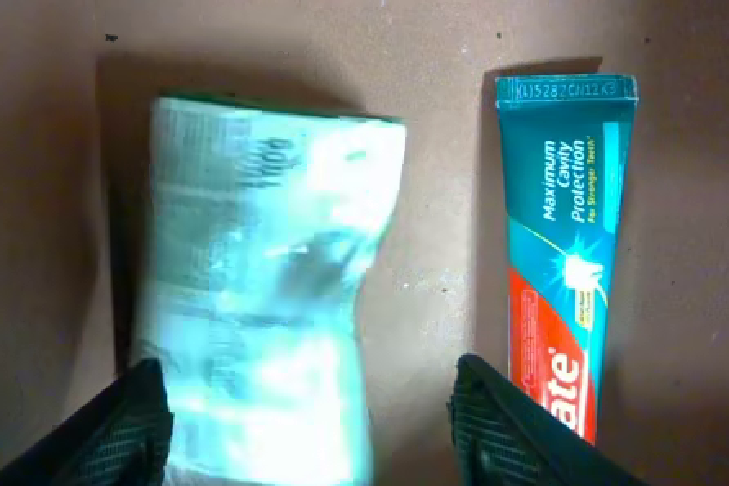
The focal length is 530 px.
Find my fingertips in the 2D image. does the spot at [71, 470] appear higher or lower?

lower

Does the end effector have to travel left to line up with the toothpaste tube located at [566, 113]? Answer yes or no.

no

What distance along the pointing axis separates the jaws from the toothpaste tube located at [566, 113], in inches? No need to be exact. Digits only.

2

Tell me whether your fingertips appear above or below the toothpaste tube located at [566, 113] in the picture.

below

